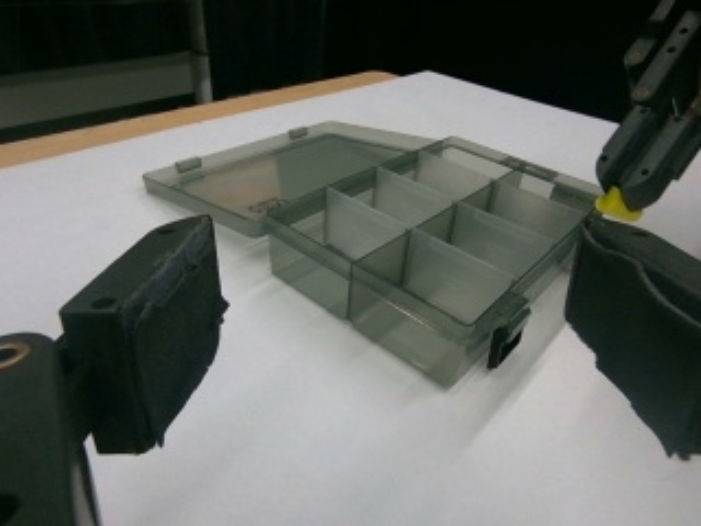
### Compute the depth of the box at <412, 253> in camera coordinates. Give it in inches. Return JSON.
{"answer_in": 10.3}

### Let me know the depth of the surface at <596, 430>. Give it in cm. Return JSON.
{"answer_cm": 20.8}

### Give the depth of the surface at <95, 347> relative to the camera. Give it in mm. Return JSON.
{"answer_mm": 69}

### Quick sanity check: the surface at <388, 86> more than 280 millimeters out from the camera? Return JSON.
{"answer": true}

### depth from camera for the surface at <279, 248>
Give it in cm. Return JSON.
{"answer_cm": 26.7}

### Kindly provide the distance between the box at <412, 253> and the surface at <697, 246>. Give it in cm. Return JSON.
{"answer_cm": 24.8}

